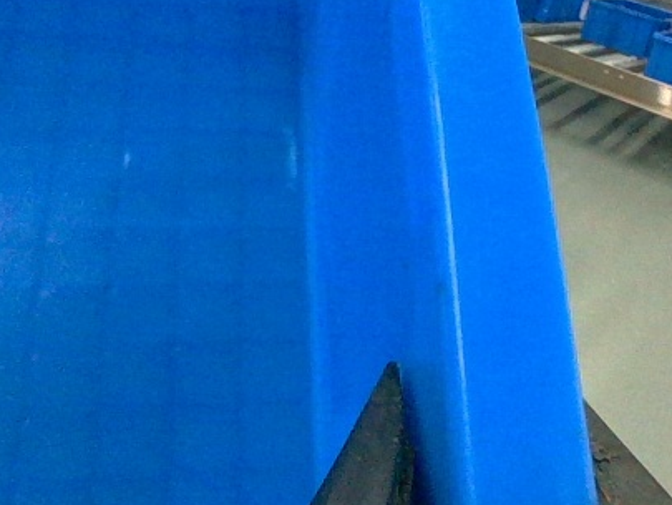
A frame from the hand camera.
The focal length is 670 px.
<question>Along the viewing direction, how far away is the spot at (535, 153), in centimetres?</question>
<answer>8.3 centimetres</answer>
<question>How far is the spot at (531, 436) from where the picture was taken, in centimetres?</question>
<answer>7.0 centimetres</answer>
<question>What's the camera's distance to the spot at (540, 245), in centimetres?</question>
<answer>7.9 centimetres</answer>
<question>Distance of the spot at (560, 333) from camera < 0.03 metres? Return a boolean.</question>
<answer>False</answer>
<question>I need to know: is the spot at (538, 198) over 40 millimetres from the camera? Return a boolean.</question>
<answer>True</answer>
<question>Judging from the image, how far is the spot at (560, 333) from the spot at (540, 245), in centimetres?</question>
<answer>1.1 centimetres</answer>
